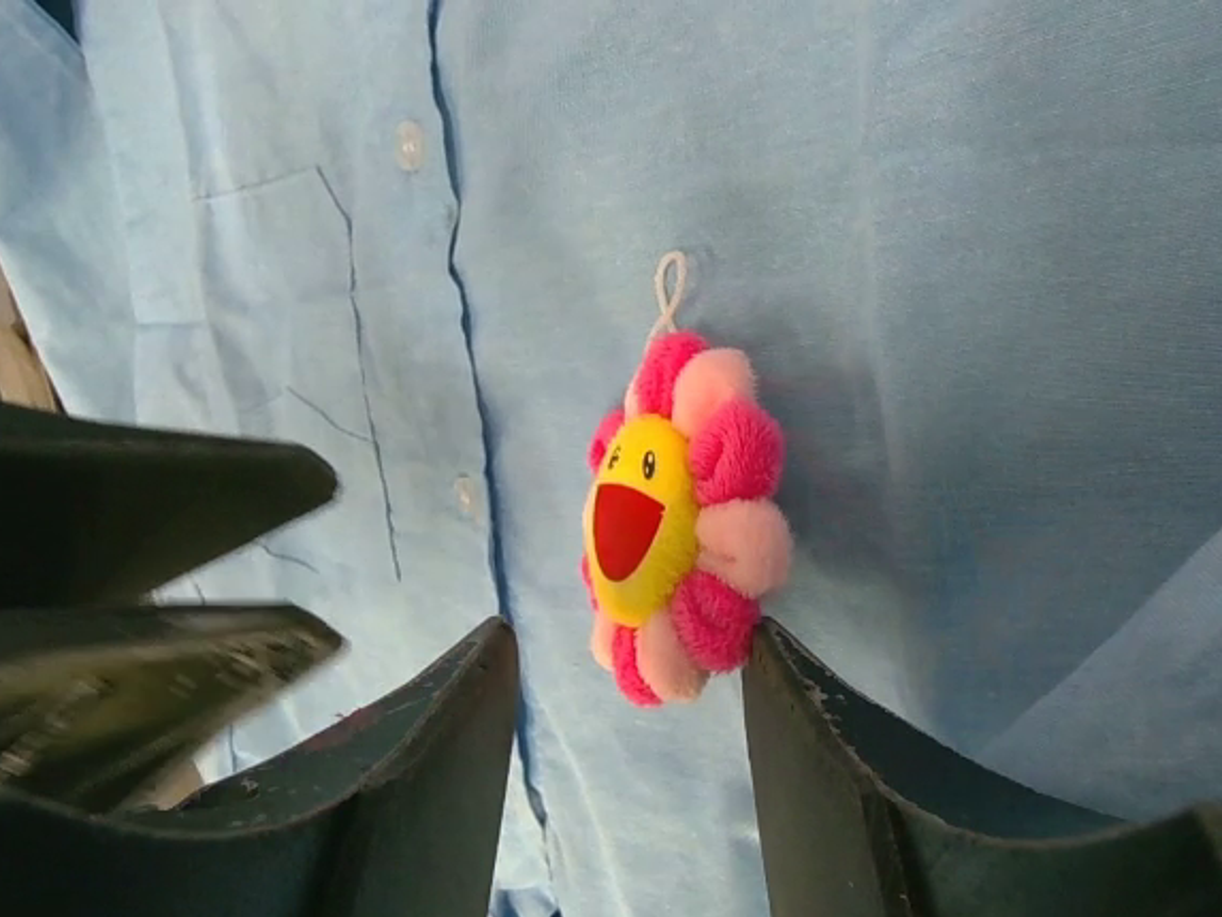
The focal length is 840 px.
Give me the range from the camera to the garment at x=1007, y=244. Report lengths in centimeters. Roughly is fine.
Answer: 12 centimeters
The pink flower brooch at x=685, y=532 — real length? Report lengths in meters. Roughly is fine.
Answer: 0.07 meters
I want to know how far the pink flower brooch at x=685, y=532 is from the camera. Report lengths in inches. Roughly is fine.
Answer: 6 inches
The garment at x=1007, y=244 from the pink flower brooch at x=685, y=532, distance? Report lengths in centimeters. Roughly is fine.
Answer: 7 centimeters
